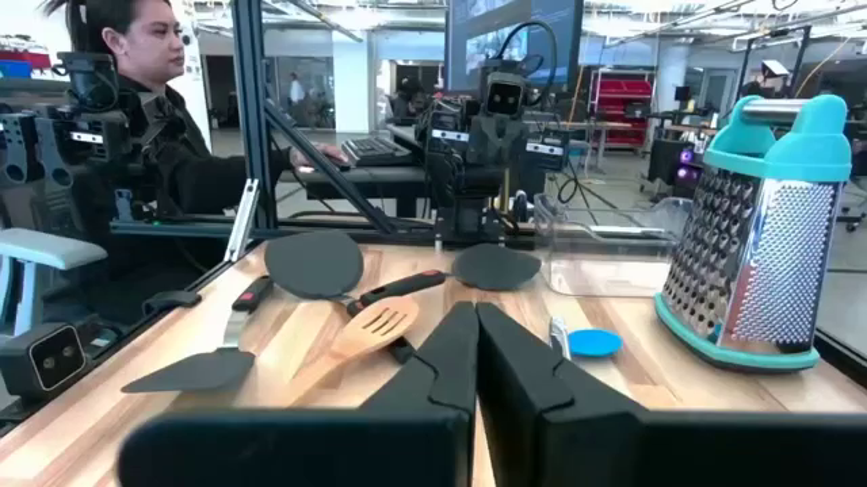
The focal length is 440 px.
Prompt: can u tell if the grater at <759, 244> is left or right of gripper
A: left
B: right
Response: B: right

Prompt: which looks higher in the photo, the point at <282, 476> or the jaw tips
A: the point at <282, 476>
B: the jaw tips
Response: B: the jaw tips

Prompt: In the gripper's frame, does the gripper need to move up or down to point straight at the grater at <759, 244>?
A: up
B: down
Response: B: down

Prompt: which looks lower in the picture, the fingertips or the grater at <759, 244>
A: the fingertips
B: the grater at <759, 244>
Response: A: the fingertips

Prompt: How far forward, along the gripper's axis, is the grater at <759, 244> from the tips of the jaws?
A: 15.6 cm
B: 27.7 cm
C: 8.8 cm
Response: B: 27.7 cm

